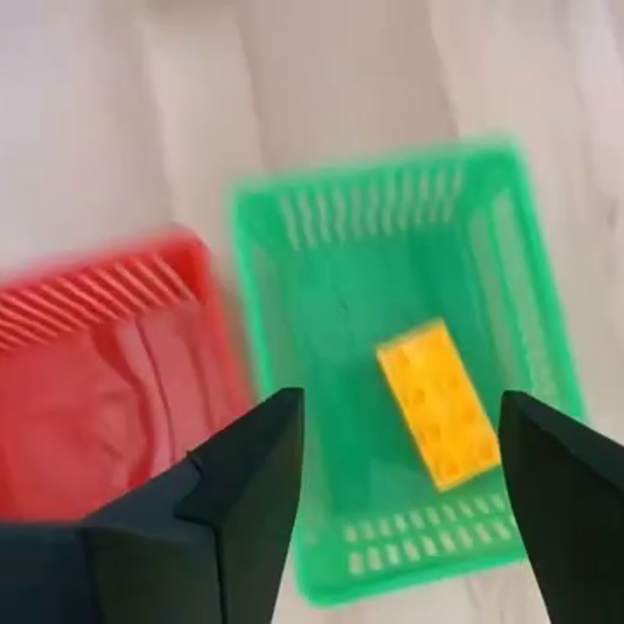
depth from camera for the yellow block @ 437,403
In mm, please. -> It's 243 millimeters away.
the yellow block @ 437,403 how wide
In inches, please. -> That'd be about 1.3 inches.
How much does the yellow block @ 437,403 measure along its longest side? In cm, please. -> It's 6.8 centimeters long.
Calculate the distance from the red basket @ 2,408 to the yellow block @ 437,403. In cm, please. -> Just about 19.5 centimeters.
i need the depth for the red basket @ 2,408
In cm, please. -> Approximately 25.1 centimeters.
